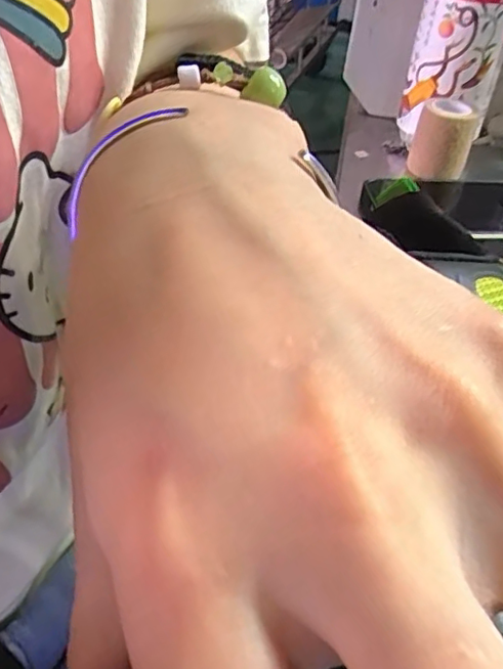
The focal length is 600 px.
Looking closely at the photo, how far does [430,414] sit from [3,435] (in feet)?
0.502

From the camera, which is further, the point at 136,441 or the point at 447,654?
the point at 136,441

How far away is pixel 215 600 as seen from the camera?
0.072 metres

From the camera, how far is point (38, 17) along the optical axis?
0.464ft

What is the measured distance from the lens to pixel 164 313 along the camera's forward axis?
95 mm

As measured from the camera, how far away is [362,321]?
0.299 feet

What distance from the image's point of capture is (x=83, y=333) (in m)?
0.110

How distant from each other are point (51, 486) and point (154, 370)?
0.650 feet

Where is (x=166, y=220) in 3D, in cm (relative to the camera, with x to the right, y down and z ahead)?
(-1.5, -2.1, 10.5)

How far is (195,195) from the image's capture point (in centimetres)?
10.8

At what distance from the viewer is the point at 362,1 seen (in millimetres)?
483

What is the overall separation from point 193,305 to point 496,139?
48.5 centimetres

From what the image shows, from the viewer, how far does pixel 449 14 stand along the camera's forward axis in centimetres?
41.4

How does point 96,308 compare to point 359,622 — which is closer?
point 359,622

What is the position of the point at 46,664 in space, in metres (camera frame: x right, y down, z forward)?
(-0.084, 0.135, 0.253)

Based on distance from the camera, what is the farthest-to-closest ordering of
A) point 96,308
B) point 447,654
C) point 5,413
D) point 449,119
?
1. point 449,119
2. point 5,413
3. point 96,308
4. point 447,654

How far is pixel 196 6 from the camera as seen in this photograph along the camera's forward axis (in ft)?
0.623

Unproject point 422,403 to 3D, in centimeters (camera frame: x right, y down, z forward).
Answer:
(2.4, 0.9, 8.4)

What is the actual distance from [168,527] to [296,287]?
4.1cm

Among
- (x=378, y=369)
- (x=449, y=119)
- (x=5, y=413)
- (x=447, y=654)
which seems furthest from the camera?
(x=449, y=119)

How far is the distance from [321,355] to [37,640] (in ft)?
0.725

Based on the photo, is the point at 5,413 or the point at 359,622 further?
the point at 5,413

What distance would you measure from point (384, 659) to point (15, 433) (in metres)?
0.161
